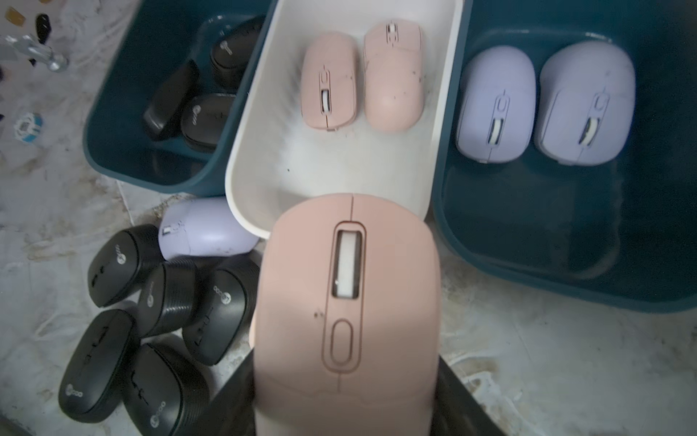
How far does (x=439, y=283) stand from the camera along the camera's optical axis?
7.3cm

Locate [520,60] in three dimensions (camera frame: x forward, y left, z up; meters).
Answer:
(0.204, -0.149, 0.123)

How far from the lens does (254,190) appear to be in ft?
0.742

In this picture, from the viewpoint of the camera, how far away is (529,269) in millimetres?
199

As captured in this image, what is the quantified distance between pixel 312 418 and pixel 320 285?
3.2 cm

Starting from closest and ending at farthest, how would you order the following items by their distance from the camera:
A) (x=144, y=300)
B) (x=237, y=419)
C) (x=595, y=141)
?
(x=237, y=419) → (x=595, y=141) → (x=144, y=300)

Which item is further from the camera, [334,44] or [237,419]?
[334,44]

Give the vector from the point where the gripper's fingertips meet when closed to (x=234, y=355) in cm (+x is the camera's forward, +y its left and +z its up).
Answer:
(14.2, 10.6, -7.4)

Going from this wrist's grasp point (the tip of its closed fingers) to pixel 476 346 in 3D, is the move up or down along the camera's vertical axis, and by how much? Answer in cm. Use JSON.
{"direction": "down", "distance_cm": 4.9}

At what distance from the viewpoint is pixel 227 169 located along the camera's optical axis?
0.656 feet

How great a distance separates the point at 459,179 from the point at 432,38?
0.133 metres

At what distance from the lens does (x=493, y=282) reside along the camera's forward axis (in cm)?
20.8

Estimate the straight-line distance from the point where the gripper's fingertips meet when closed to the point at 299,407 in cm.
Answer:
3.2

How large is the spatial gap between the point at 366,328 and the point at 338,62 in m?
0.237

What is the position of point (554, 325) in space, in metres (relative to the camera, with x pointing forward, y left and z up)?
(0.193, -0.168, -0.080)

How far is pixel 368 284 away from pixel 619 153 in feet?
0.879

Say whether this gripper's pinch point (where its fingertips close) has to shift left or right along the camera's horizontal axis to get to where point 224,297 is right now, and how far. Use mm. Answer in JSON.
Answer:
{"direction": "left", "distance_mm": 106}

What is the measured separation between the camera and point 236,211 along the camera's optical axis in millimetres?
191

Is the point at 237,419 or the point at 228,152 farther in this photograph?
the point at 228,152

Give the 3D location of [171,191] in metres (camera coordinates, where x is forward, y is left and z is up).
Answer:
(0.208, 0.147, 0.021)

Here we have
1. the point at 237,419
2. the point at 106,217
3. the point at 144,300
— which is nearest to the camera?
the point at 237,419

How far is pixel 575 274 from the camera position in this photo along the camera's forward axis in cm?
19.3

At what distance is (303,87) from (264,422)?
0.248 meters

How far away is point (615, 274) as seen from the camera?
0.182m

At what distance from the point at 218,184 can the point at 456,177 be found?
8.71 inches

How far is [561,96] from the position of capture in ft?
0.639

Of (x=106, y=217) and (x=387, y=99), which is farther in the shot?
(x=106, y=217)
